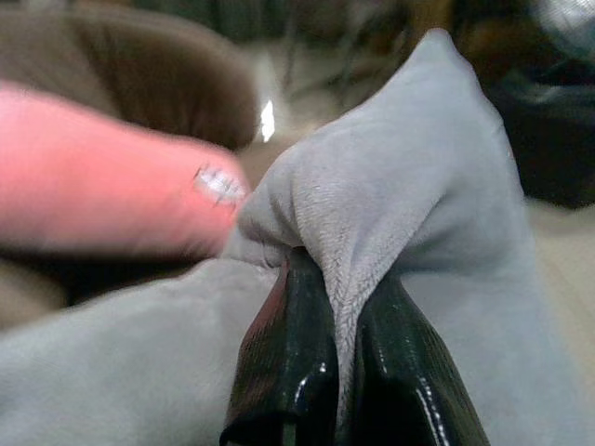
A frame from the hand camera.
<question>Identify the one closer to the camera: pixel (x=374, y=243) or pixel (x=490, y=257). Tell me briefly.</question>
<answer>Looks like pixel (x=374, y=243).</answer>
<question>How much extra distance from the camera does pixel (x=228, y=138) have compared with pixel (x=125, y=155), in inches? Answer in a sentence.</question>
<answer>The gap is 14 inches.</answer>
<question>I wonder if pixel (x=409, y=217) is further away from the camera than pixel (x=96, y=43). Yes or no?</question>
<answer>no</answer>
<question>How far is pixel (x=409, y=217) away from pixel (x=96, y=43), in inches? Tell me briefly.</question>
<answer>32 inches or so.</answer>
